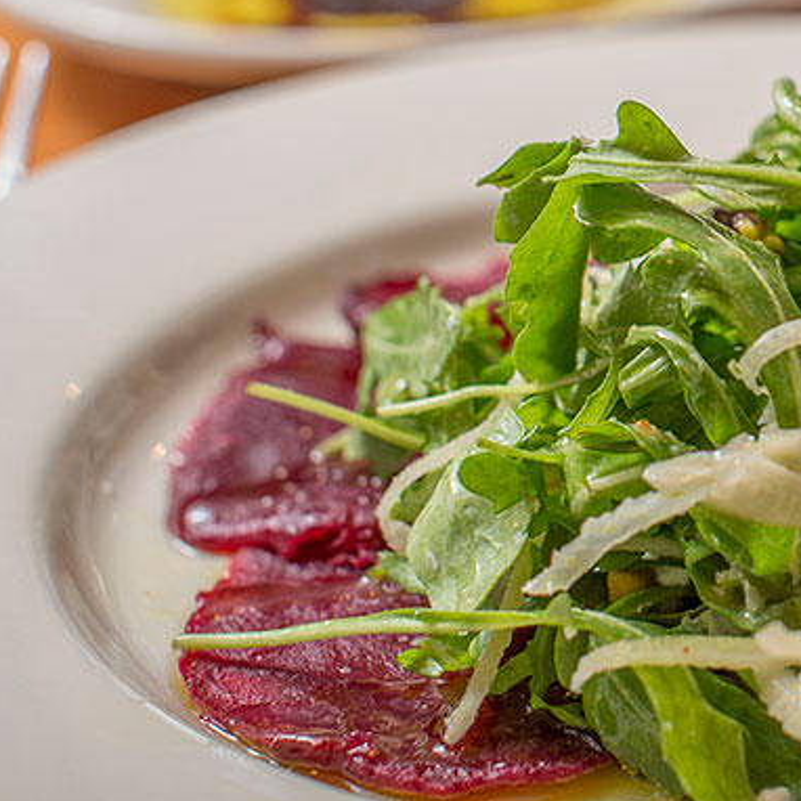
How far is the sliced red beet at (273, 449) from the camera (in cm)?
63.3
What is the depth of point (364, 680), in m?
0.59
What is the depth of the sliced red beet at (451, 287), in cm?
66.6
